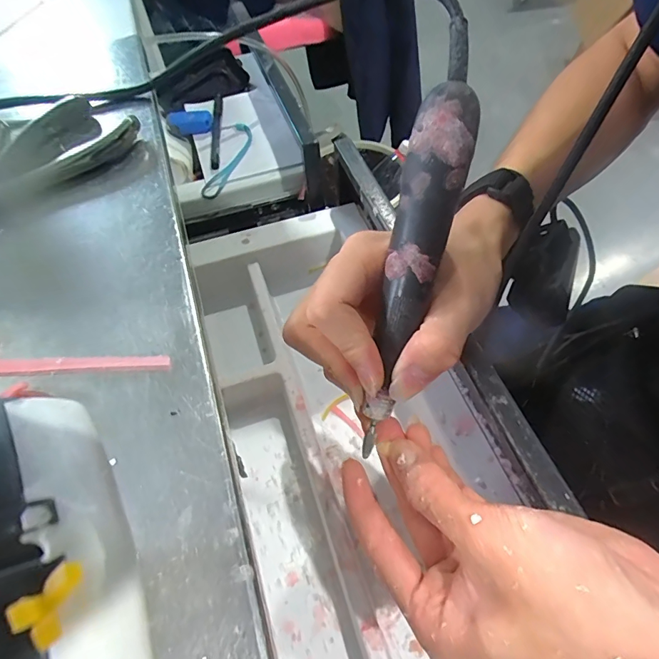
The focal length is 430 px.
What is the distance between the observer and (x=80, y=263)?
188mm

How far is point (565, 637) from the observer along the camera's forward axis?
0.468 ft

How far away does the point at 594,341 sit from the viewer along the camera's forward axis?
1.129ft

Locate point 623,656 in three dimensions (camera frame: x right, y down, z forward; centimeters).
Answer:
(9.3, 10.3, 13.5)

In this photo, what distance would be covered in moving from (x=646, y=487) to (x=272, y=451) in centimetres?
24.7

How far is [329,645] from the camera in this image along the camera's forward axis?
0.807 feet

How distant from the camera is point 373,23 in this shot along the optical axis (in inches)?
37.94

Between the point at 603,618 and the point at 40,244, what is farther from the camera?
the point at 40,244

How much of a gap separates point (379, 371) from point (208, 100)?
1.491 ft

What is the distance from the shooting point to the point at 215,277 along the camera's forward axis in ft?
1.24

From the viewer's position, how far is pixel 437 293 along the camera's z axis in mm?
199

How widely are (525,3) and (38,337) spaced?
277.1 cm

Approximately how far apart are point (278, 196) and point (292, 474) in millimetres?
275

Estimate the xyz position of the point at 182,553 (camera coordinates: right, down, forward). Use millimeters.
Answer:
(-42, 63, 121)

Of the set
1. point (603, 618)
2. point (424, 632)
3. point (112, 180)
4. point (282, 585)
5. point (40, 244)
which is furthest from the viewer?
point (282, 585)

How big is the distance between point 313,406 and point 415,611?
0.17 meters

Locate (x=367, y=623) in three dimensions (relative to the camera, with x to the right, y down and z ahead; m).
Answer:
(0.020, 0.157, 0.228)

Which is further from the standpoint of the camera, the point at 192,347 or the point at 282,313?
the point at 282,313

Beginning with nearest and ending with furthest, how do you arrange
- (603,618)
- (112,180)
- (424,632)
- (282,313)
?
(603,618) → (424,632) → (112,180) → (282,313)

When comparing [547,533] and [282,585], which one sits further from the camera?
[282,585]

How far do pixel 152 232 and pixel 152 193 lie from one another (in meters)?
0.03

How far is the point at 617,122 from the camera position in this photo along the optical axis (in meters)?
0.32

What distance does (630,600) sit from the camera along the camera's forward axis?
0.14 m
